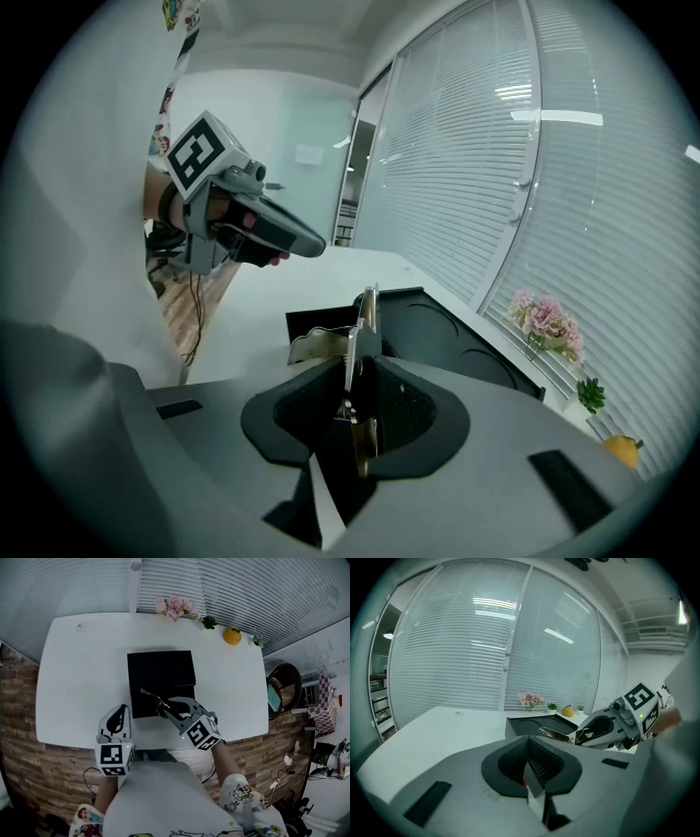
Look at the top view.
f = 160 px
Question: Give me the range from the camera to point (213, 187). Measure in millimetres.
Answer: Its depth is about 108 mm.

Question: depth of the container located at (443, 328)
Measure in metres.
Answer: 0.203 m or so.

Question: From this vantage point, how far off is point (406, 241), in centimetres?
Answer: 73.9 cm or so.

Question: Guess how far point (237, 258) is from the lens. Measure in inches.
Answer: Approximately 7.6 in.

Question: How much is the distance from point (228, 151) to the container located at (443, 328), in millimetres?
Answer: Best guess: 303 mm.

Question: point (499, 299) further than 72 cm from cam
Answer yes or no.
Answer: no

